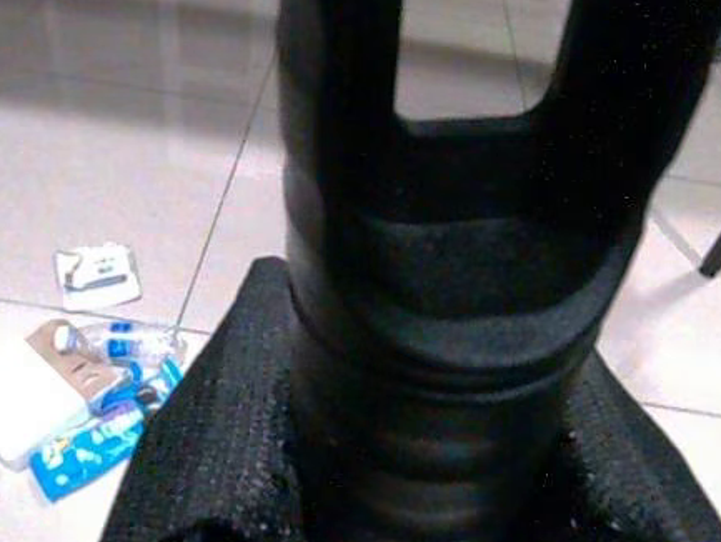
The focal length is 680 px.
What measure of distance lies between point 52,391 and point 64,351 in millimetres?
58

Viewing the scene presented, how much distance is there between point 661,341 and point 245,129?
2.389 ft

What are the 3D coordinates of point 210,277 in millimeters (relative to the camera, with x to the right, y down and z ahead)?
(-204, 8, 915)

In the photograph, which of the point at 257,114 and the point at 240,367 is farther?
the point at 257,114

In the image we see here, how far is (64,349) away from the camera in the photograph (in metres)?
0.795

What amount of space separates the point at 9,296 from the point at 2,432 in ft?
0.682

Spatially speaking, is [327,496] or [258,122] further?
[258,122]

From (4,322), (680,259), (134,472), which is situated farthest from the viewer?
(680,259)

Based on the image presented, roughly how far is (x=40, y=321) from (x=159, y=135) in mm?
402

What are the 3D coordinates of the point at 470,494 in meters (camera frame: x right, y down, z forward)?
(0.010, 0.020, 0.062)

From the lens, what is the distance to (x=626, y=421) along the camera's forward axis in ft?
0.217

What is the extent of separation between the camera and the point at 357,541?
0.224 ft

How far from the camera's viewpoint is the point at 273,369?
0.219 feet

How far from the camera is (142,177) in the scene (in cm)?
103.2

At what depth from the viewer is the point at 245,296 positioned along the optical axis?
0.264 ft

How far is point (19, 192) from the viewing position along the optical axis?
0.978m

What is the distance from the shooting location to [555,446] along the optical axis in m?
0.065

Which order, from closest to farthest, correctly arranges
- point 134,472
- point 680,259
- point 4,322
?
1. point 134,472
2. point 4,322
3. point 680,259

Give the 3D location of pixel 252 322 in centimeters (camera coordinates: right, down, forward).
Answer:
(-1.2, 0.5, 7.3)

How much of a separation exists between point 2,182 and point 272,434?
1080 mm

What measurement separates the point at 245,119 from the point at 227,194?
20.4 cm

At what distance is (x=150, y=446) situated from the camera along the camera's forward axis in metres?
0.063

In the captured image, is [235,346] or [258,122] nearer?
[235,346]
